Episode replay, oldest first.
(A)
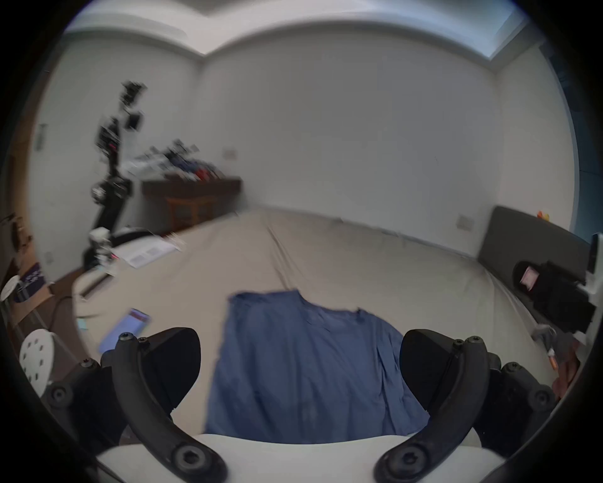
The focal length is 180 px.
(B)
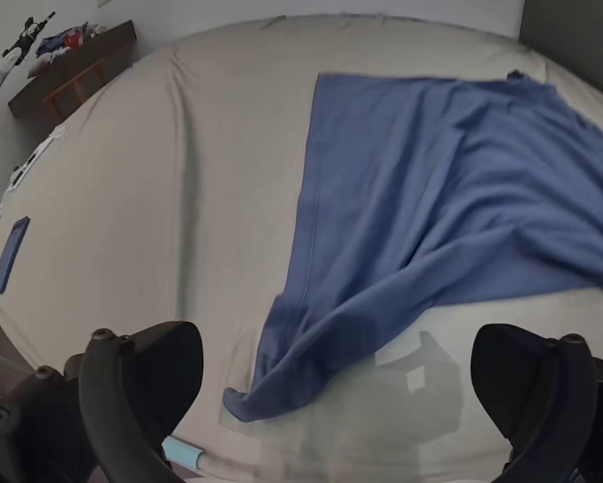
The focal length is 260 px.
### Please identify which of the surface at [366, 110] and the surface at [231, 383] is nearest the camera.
the surface at [231, 383]

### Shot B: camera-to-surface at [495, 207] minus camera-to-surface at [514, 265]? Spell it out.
four centimetres

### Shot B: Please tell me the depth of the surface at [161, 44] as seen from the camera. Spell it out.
one hundred ten centimetres

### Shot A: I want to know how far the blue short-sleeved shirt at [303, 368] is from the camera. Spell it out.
twenty-eight centimetres

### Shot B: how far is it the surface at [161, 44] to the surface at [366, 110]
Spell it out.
one hundred fifty-seven centimetres

